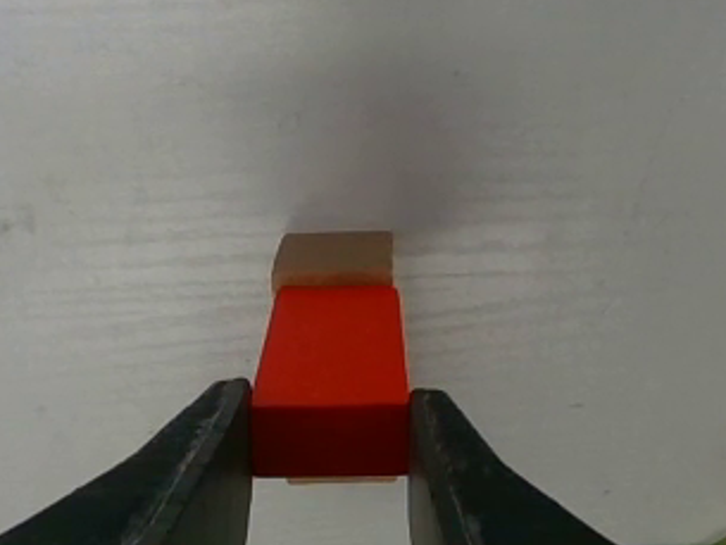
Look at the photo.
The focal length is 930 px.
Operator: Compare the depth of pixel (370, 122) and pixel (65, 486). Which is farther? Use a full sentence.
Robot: Comparing pixel (370, 122) with pixel (65, 486), the object at greater depth is pixel (65, 486).
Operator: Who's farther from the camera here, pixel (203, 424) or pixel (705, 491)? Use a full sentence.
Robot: Checking pixel (203, 424) against pixel (705, 491), the farther from the camera turns out to be pixel (705, 491).
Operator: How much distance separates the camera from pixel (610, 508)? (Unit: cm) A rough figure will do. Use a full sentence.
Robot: The camera sees pixel (610, 508) at a depth of 23 cm.
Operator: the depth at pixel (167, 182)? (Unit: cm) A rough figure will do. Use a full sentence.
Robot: The picture puts pixel (167, 182) at a depth of 20 cm.
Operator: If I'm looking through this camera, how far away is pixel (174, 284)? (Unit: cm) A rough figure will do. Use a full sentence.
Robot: In camera coordinates, pixel (174, 284) has a depth of 21 cm.
